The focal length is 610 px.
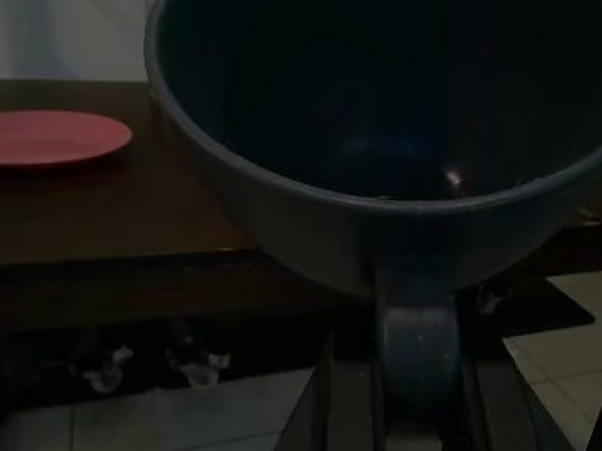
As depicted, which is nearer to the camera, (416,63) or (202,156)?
(202,156)

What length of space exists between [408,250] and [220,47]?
0.231 feet

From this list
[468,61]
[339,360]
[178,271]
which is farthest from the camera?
[178,271]

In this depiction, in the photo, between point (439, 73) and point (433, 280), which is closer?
point (433, 280)

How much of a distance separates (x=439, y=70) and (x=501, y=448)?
4.23 inches

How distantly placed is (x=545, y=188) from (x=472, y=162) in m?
0.074

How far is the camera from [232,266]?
511 millimetres

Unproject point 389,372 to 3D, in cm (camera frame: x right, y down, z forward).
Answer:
(1.2, 2.0, 8.3)

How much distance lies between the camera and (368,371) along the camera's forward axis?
8.1 cm

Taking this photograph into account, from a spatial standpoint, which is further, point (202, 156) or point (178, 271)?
point (178, 271)

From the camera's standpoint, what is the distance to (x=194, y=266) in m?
0.502

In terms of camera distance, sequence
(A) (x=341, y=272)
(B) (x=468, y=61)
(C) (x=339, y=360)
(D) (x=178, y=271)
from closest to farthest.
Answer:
(C) (x=339, y=360), (A) (x=341, y=272), (B) (x=468, y=61), (D) (x=178, y=271)

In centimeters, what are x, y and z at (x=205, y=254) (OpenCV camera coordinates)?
(-7.6, 2.3, 49.9)

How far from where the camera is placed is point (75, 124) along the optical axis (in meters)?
0.775

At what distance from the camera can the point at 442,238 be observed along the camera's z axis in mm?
89

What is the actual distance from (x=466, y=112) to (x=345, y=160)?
0.035 meters

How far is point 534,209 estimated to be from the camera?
0.292 ft

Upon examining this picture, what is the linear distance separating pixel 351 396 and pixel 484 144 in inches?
3.87

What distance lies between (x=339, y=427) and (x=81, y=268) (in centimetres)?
44.0

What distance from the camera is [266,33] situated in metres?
0.144

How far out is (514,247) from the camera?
100 millimetres

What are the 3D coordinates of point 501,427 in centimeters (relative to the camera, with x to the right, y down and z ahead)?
(2.5, 2.5, 7.2)

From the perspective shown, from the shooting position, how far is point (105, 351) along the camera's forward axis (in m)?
1.273
